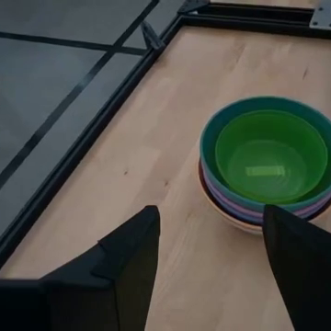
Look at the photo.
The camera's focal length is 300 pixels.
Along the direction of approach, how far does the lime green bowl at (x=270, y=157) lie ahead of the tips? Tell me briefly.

About 24.9 cm along the axis.

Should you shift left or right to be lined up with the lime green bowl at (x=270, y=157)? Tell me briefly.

Right!

